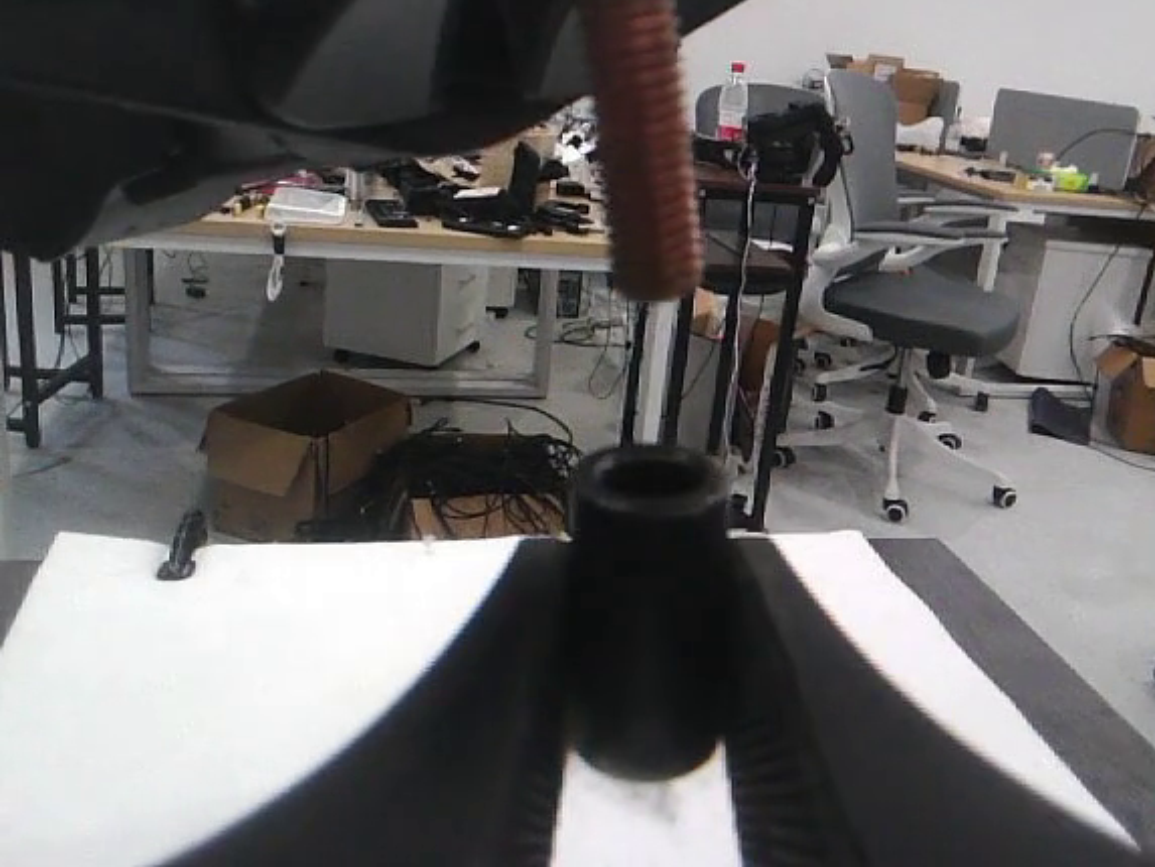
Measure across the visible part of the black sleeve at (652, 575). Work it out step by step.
Physical span: about 3.6 cm
Endpoints: (652, 444), (652, 781)
Span in pixels = 781 - 444 = 337 px
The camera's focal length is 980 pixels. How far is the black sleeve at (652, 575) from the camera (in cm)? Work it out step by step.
Depth = focal length * physical span / span in pixels = 980 * 3.6 / 337 = 10.5 cm
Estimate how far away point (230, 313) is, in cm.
347.9
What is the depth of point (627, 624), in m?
0.104
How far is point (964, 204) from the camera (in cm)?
313.6
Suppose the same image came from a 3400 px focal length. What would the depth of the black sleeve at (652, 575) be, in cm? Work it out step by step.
Depth = focal length * physical span / span in pixels = 3400 * 3.6 / 337 = 36.3 cm
